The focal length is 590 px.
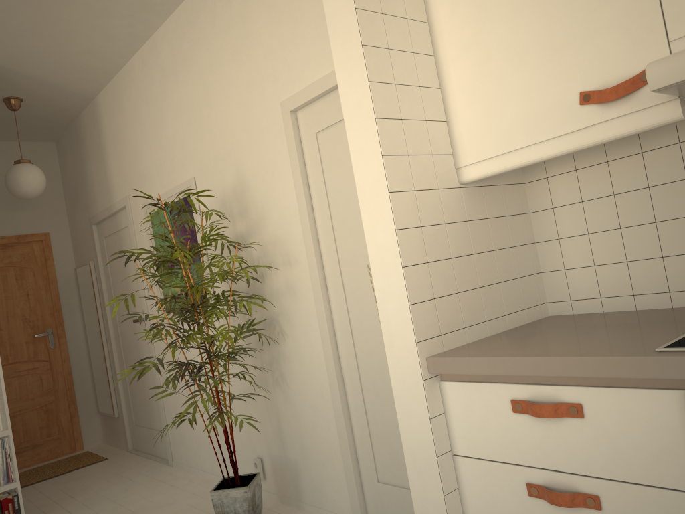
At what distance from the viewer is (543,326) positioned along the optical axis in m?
1.68

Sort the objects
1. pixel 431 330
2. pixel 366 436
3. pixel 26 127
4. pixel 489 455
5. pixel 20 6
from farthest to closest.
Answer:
pixel 26 127 → pixel 20 6 → pixel 366 436 → pixel 431 330 → pixel 489 455

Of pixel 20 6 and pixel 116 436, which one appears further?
pixel 116 436

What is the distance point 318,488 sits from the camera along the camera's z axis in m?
2.97

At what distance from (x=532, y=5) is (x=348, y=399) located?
1.88m

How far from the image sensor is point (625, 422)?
45.5 inches

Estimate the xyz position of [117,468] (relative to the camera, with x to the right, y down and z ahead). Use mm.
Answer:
(-1745, 1670, 4599)

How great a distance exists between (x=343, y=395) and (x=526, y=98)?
5.58ft

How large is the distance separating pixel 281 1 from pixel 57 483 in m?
3.85

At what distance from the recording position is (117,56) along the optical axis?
4.04m

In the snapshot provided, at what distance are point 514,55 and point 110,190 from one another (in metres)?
3.92

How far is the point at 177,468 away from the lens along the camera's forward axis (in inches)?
169

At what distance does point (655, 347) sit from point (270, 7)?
2346mm

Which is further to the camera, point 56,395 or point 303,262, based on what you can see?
point 56,395

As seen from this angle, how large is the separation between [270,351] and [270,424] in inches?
16.6

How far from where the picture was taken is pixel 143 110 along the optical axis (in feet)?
13.3

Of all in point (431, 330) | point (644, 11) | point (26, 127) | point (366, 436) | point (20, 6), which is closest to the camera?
point (644, 11)

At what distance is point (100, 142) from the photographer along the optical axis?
4758 millimetres

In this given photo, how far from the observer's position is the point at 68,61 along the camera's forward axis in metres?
3.98

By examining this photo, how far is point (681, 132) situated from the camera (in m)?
1.53

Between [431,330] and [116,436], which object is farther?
[116,436]

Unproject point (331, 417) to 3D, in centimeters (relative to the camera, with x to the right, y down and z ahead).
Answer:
(-5, 78, 282)

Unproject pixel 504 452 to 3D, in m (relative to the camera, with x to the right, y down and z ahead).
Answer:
(0.38, 0.47, 1.39)
